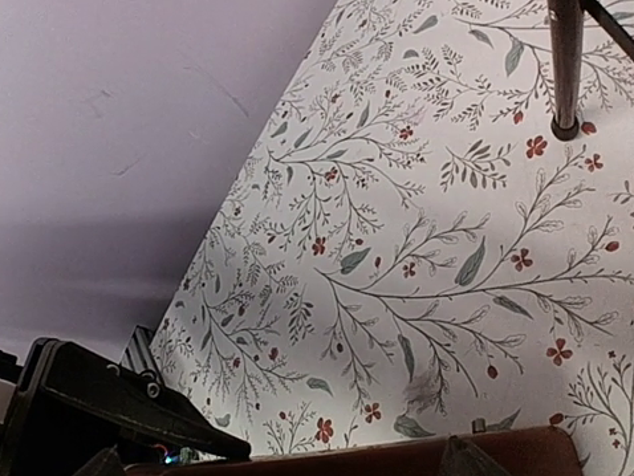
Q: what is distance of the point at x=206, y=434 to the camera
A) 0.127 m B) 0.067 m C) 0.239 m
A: A)
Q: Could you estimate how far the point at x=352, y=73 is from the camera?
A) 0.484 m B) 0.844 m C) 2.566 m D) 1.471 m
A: A)
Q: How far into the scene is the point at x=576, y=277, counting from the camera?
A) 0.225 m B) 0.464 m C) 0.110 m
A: A)
